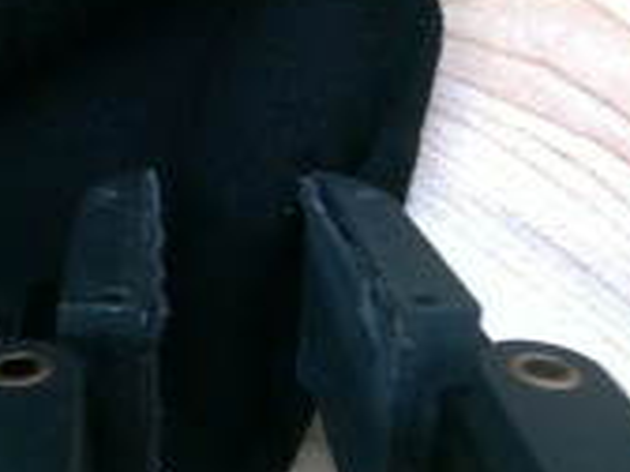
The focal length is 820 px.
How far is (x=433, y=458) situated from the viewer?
0.233 feet

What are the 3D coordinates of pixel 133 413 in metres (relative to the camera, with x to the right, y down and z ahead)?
(-0.015, 0.015, 0.067)

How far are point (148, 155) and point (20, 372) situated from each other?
4.5 centimetres

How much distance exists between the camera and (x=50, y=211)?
0.330ft

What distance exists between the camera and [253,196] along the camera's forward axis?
0.310ft

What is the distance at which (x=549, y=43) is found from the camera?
129mm

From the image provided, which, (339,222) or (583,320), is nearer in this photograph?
(339,222)

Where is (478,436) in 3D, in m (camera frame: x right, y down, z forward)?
(0.012, 0.015, 0.066)

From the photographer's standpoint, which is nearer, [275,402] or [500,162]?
[275,402]

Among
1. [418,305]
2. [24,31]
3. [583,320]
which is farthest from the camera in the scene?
[583,320]

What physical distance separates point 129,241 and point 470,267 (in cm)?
5.9

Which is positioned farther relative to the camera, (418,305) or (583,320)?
(583,320)

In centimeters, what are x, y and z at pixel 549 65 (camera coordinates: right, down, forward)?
(3.4, -2.6, 12.8)

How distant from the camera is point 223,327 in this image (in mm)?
93

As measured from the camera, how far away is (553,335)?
11.9 centimetres

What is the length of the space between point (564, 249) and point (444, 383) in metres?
0.058

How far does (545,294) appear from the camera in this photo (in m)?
0.120

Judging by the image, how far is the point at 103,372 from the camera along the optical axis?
0.066 meters

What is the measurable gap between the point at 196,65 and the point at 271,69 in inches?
0.43

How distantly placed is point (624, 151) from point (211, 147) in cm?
6.3

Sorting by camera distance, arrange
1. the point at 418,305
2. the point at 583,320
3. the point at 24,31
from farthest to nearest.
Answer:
1. the point at 583,320
2. the point at 24,31
3. the point at 418,305

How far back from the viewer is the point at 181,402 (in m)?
0.096
